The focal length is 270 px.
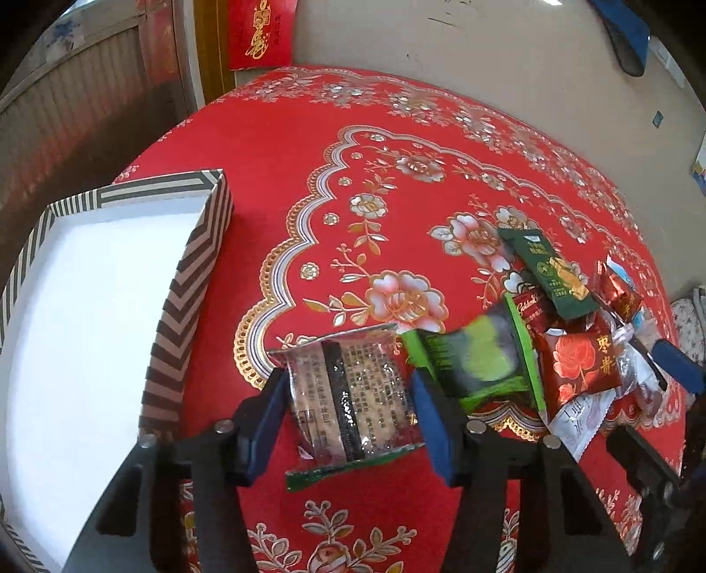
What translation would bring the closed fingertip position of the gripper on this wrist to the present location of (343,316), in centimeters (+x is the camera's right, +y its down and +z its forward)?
(-0.3, -2.8, 1.4)

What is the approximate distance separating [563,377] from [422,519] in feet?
0.329

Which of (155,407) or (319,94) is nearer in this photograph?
(155,407)

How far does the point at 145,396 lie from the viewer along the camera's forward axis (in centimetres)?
8.0

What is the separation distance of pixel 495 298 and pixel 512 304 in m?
0.034

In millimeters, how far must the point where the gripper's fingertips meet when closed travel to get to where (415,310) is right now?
53

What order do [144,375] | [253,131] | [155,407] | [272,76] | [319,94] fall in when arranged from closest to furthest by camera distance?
1. [155,407]
2. [144,375]
3. [253,131]
4. [319,94]
5. [272,76]

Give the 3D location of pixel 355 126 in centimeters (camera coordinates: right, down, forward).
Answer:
(0.7, -19.3, 25.0)

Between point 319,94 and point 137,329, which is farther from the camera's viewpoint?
point 319,94

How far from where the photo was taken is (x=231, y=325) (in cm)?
13.5

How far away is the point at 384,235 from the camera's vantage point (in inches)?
6.89

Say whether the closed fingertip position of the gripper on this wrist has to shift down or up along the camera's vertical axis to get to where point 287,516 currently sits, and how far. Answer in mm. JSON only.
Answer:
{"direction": "down", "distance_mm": 64}

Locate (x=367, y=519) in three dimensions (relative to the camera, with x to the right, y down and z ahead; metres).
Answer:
(0.009, 0.102, 0.097)

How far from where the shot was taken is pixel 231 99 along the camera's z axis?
0.926 ft

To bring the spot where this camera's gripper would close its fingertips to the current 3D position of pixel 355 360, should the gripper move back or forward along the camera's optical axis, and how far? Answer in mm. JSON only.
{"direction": "back", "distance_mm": 22}

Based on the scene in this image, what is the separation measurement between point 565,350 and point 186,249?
0.642ft

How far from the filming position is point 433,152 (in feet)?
0.793

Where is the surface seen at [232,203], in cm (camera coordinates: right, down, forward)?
(-7.8, -6.7, 16.1)

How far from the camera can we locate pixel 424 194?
20.3cm

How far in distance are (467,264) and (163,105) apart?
650mm

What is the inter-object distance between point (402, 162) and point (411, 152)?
2.6 cm

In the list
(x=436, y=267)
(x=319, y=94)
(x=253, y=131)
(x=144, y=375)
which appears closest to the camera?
(x=144, y=375)

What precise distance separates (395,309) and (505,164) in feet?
0.882

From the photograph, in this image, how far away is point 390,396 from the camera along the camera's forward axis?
10.2 centimetres

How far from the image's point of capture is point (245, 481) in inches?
2.43

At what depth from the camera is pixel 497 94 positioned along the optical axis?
14.62 inches

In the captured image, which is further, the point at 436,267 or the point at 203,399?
the point at 436,267
